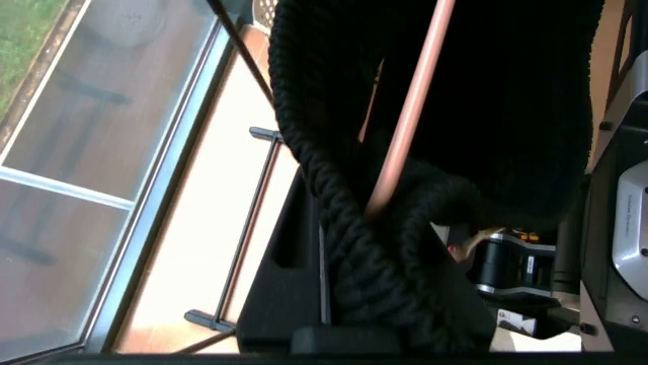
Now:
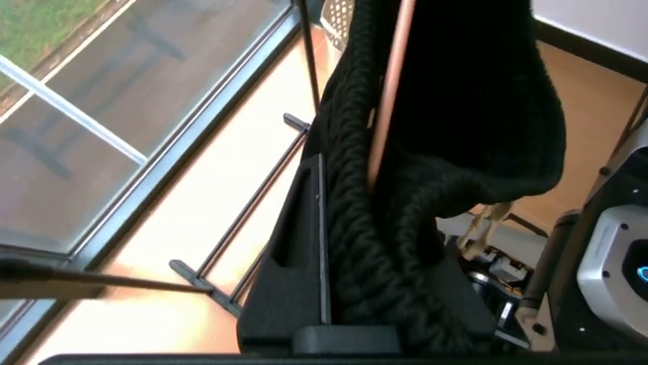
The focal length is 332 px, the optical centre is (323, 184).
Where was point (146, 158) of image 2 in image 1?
[132, 202]
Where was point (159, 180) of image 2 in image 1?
[151, 223]
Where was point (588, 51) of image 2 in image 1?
out of view
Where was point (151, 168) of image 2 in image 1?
[139, 213]
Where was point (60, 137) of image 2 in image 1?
[32, 216]
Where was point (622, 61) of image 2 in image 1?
out of view
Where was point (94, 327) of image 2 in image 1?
out of view
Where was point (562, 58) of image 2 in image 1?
out of view
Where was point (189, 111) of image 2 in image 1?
[160, 143]
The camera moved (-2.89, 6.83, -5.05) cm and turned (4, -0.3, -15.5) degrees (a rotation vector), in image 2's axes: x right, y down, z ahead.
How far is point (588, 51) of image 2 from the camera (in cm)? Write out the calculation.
In image 1: out of view, so can't triangulate
Estimated depth ≈ 145.1 cm
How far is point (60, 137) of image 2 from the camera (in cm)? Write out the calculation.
In image 1: (32, 216)
Lens distortion: too large to triangulate
Estimated depth ≈ 91.8 cm
